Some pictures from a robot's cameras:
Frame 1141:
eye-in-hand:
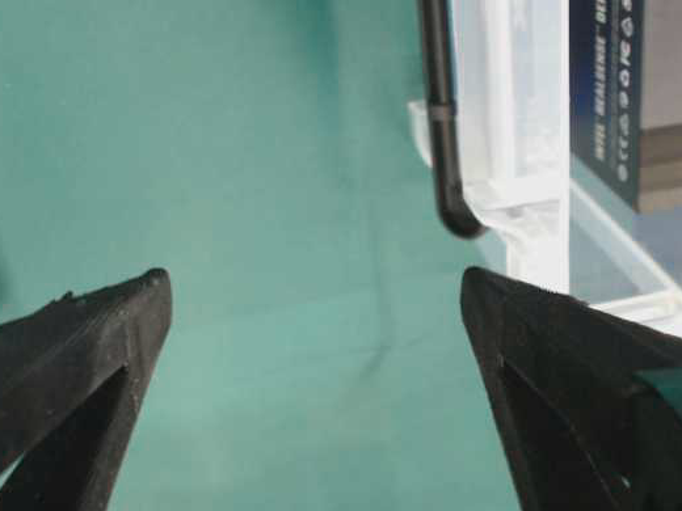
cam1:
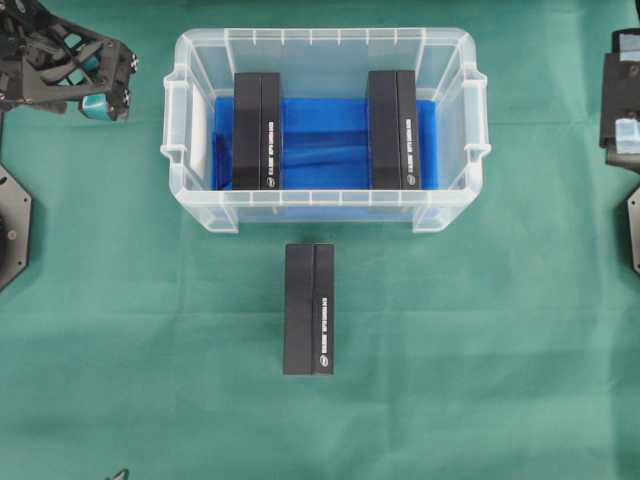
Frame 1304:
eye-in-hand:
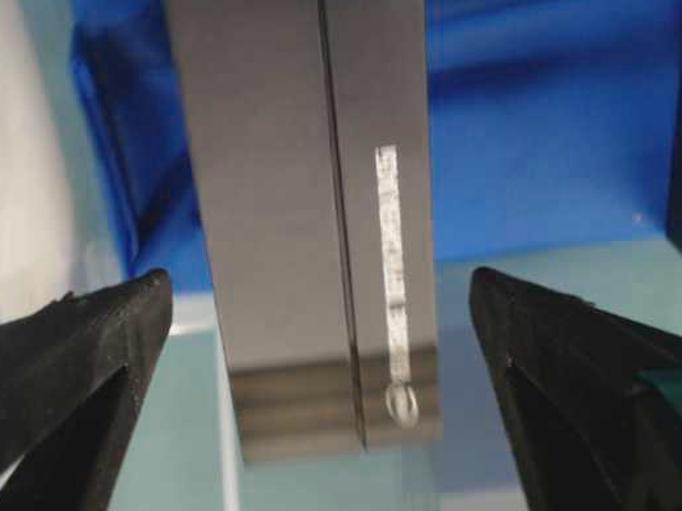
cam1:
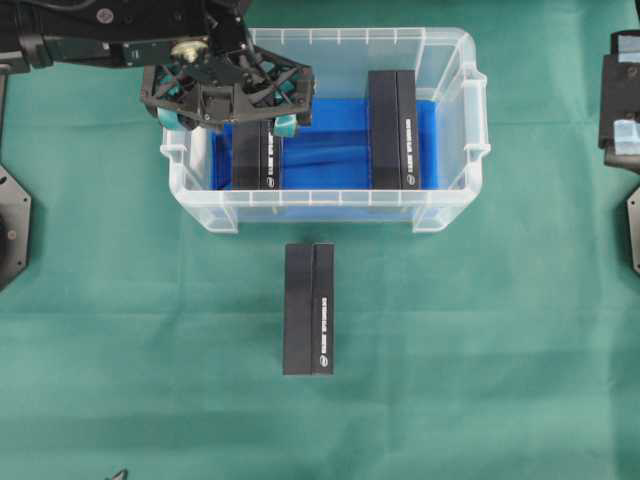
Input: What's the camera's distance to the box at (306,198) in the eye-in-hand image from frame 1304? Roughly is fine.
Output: approx. 19 cm
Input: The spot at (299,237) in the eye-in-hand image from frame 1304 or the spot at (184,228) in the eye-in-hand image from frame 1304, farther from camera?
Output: the spot at (184,228) in the eye-in-hand image from frame 1304
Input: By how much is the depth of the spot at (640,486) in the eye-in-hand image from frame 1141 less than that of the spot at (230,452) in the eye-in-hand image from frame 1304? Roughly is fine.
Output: 27 cm
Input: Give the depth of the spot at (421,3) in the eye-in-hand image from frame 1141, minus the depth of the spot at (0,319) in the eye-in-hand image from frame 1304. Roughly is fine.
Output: 10 cm
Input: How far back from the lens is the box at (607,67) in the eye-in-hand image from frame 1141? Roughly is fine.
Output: approx. 28 cm
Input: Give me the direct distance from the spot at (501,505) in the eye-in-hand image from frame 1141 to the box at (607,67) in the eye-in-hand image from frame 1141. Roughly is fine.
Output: approx. 31 cm
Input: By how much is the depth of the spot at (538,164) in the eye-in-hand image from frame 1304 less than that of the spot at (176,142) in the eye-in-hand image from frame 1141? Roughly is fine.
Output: 7 cm
